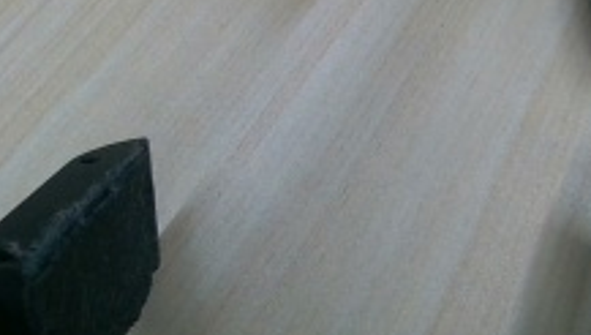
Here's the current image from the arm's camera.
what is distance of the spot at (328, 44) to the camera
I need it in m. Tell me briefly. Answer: Depth: 0.123 m.
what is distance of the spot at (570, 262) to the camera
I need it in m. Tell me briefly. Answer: Depth: 0.101 m.
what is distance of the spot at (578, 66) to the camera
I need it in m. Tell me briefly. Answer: Depth: 0.117 m.
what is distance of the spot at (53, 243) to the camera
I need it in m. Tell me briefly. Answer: Depth: 0.066 m.
